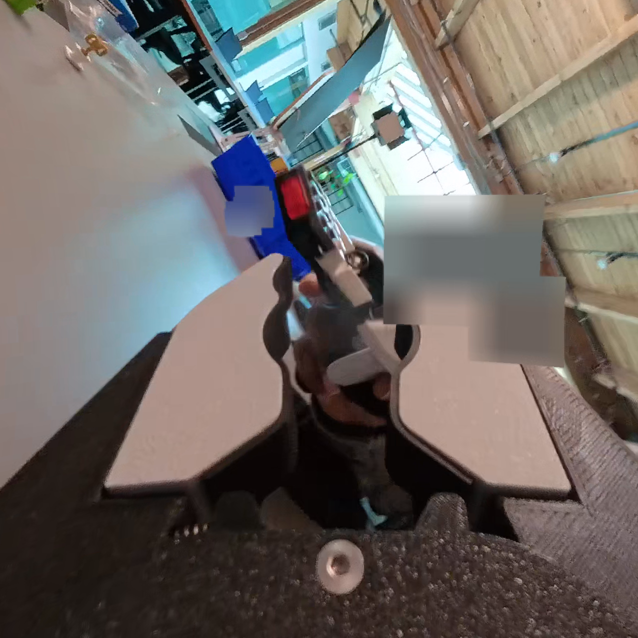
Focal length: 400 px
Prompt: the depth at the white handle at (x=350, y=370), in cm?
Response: 23.3 centimeters.

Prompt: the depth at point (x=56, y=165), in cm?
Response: 26.0 centimeters.

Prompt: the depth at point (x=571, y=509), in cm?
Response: 6.0 centimeters.

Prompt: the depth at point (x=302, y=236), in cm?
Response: 16.3 centimeters.

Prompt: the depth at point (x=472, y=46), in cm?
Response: 444.6 centimeters.

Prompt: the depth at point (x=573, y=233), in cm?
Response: 452.7 centimeters.

